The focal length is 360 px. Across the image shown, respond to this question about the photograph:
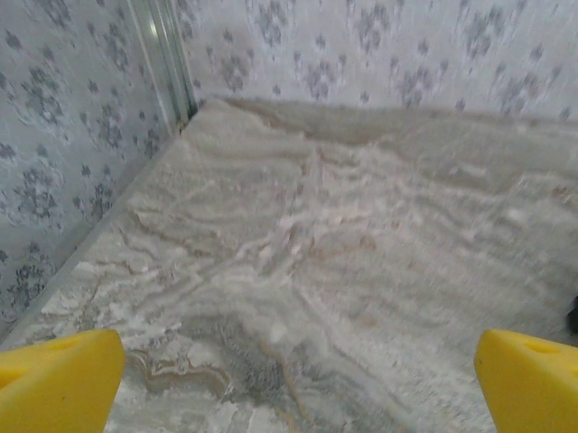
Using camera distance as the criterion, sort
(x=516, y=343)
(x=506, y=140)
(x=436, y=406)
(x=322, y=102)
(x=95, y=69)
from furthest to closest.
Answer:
(x=322, y=102) → (x=506, y=140) → (x=95, y=69) → (x=436, y=406) → (x=516, y=343)

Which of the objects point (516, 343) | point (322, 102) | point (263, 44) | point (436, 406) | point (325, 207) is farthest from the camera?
point (322, 102)

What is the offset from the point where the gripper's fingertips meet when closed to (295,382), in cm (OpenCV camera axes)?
(0.0, 7.0, 13.1)

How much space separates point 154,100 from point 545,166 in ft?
1.533

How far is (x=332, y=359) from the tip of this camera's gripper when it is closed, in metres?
0.154

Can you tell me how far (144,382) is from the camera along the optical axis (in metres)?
0.226

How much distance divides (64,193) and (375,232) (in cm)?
29.9

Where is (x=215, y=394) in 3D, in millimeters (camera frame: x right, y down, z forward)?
(-49, 111, 220)

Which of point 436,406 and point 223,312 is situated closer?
point 436,406

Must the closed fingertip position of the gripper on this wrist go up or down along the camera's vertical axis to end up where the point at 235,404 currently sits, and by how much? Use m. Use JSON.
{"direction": "down", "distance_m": 0.080}

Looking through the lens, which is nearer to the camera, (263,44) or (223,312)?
(223,312)

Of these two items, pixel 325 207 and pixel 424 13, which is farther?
pixel 424 13

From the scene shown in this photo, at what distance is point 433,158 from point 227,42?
28.6 cm

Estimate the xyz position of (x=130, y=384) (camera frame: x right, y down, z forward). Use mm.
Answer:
(-105, 108, 225)

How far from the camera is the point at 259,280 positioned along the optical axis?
278 millimetres

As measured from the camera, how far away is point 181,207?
339mm

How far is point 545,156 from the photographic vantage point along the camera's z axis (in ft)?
1.236

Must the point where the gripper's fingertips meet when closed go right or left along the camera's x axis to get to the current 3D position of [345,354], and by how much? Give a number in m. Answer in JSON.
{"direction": "right", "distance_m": 0.033}

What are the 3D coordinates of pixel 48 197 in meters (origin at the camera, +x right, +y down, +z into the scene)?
(-0.228, -0.019, 0.326)

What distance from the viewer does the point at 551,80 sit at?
38.7 cm

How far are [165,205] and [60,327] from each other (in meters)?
0.136

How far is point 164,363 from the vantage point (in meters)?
0.235

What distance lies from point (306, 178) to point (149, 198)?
158mm

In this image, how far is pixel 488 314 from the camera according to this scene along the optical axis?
0.827 ft

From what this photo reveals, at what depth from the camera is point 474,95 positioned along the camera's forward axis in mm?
416

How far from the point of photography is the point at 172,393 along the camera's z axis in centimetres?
22.1

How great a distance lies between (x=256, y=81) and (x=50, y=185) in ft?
0.894
